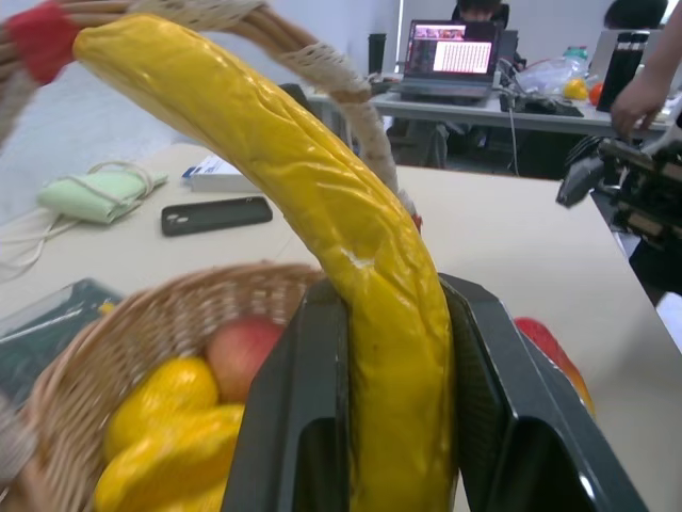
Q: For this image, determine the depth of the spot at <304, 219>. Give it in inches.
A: Its depth is about 3.2 inches.
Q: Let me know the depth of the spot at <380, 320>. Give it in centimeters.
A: I'd say 7.1 centimeters.
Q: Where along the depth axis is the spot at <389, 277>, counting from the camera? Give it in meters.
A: Roughly 0.074 meters.
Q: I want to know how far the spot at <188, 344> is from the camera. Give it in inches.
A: 11.1 inches.
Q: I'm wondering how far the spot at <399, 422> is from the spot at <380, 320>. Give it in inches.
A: I'd say 0.7 inches.
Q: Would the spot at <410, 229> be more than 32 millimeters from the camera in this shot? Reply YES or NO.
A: YES
